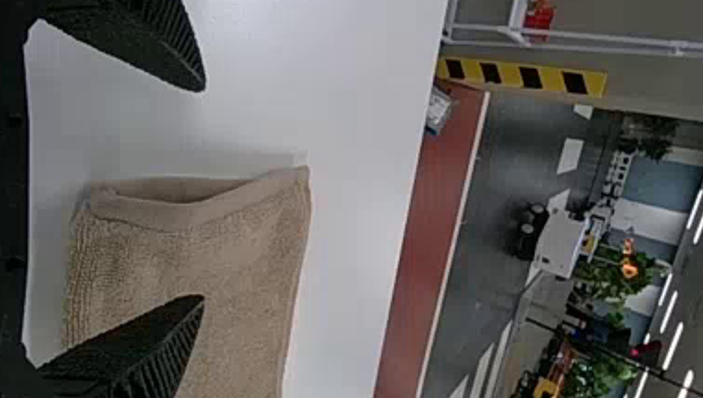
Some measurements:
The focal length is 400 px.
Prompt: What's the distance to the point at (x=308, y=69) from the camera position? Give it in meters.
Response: approximately 0.293 m

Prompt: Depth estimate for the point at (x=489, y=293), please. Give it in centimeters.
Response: approximately 452.0 cm

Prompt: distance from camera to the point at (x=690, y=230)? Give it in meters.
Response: approximately 10.194 m

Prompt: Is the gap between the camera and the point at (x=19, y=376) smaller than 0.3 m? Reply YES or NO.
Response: YES

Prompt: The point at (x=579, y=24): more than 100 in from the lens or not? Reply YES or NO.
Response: NO

